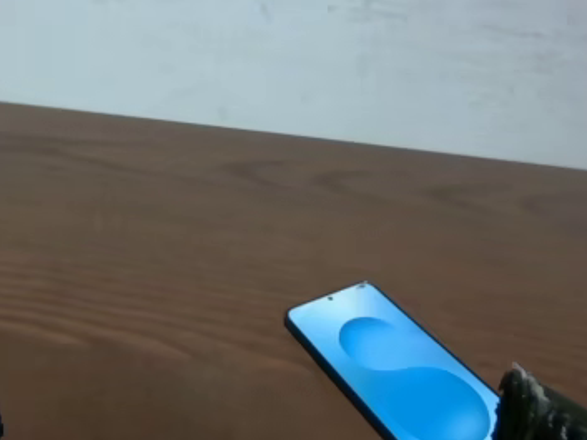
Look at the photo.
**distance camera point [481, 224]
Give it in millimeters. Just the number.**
499

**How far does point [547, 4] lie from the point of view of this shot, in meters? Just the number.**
0.549

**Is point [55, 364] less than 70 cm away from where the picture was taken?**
yes

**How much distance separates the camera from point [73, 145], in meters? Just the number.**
0.528

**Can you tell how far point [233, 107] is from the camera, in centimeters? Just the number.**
60.1

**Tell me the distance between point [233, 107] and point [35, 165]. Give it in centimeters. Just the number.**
22.1

